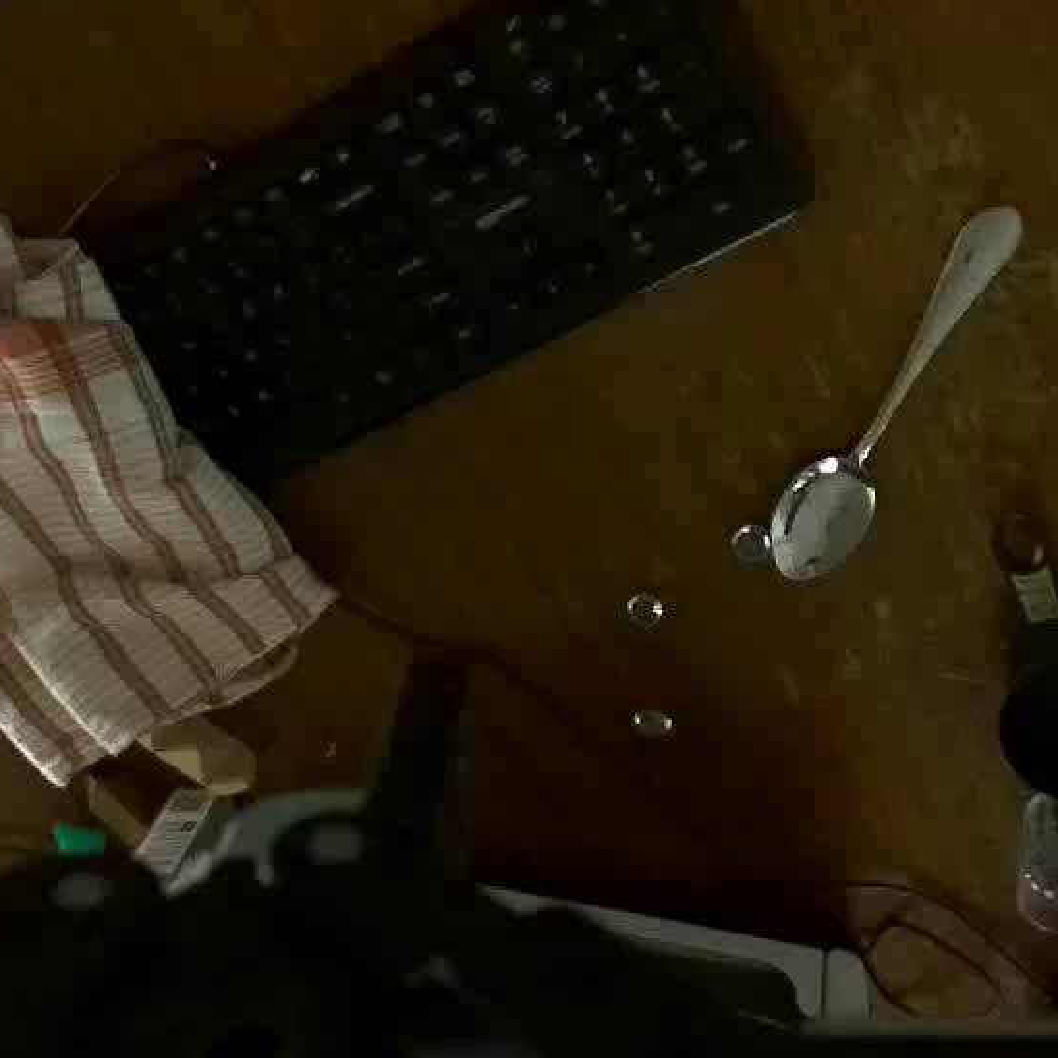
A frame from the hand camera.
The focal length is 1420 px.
### To get the towel at 91,578 centred in the shot as soon as possible, should the camera turn left or right?
Left

### Does the left half of the photo contain more or less of the towel at 91,578 than the right half?
More

